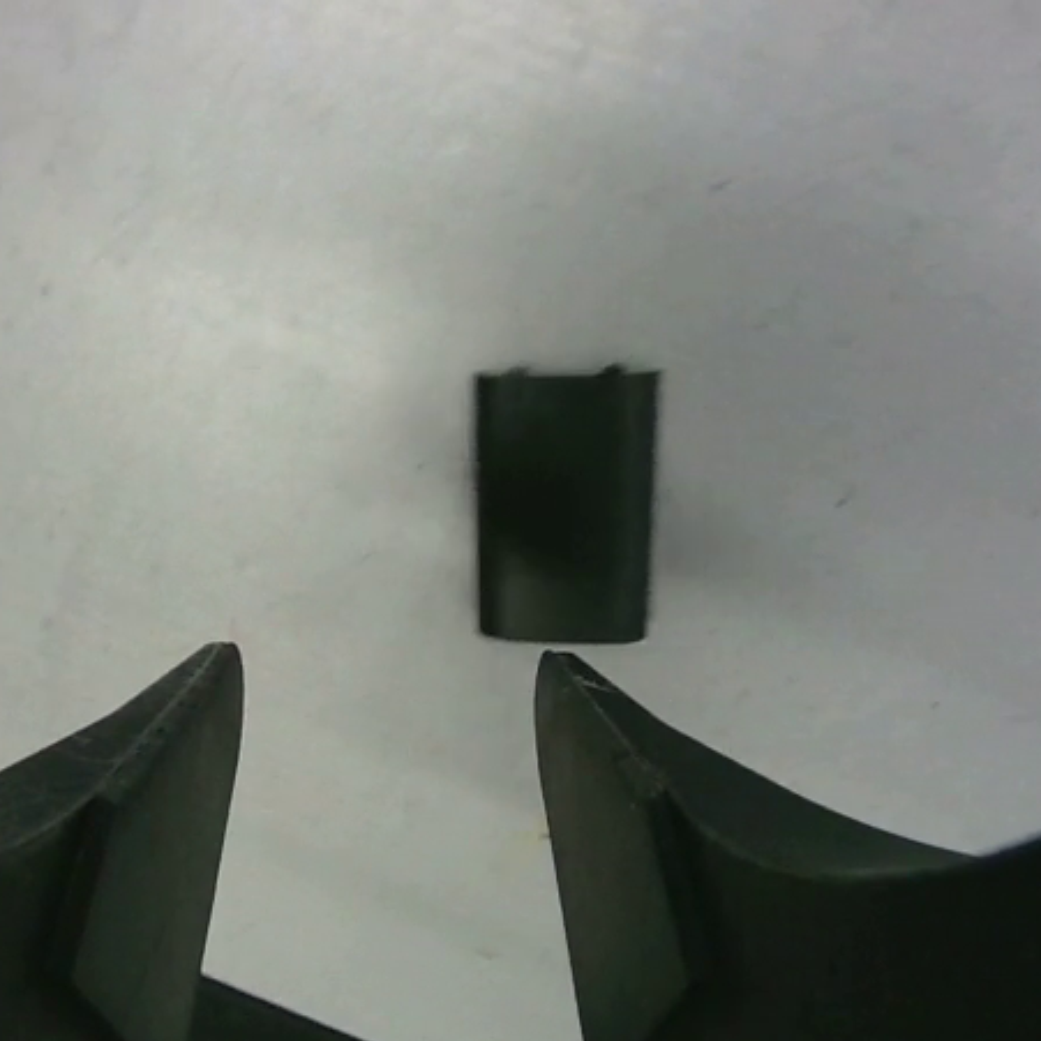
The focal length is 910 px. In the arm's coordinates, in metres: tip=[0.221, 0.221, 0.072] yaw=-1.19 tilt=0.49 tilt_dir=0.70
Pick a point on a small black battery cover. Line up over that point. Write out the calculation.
Small black battery cover: at (566, 504)
Going straight down, the gripper lands at: (439, 512)
Gap right in the image ~ 0.029 m
Gap up in the image ~ 0.007 m
Image right, in the arm's axes = (cos(yaw), sin(yaw)) = (cos(-1.19), sin(-1.19)) = (0.372, -0.928)
Image up, in the arm's axes = (-sin(yaw), cos(yaw)) = (0.928, 0.372)
Move = gap right * image right + gap up * image up = 0.029 * (0.372, -0.928) + 0.007 * (0.928, 0.372) = (0.017, -0.024) m
New position = tip + move = (0.221, 0.221) + (0.017, -0.024) = (0.238, 0.197) m
Length of the move = sqrt(0.017**2 + (-0.024)**2) = 0.029 m
Lined up to begin with (within 0.02 m)? 0.029 >= 0.02, so no
